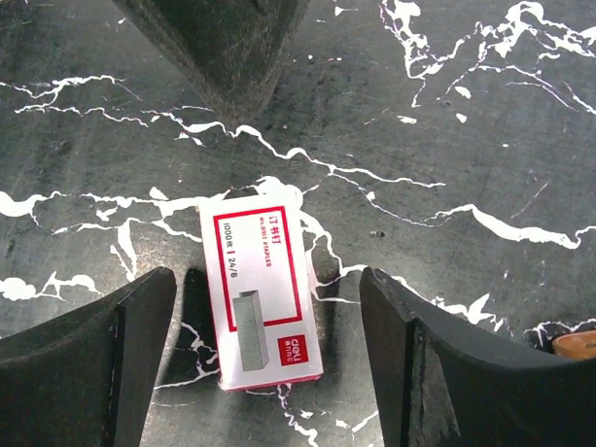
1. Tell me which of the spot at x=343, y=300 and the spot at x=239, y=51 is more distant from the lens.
the spot at x=343, y=300
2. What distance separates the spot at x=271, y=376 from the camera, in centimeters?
15.1 cm
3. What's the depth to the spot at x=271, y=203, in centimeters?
15.7 cm
